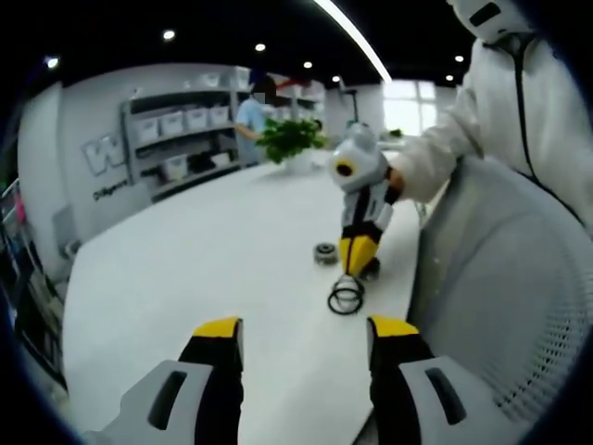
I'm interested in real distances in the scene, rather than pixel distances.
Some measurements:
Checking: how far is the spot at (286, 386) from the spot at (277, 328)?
Looks like 7.6 cm.
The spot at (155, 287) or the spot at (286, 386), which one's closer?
The spot at (286, 386) is nearer the lens.
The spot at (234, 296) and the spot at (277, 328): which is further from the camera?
It's the spot at (234, 296).
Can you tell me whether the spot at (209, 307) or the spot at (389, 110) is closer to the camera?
The closer one is the spot at (209, 307).
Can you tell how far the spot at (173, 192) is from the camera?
212.1 cm, roughly.
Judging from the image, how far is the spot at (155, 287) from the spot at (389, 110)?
I get 515.6 cm.
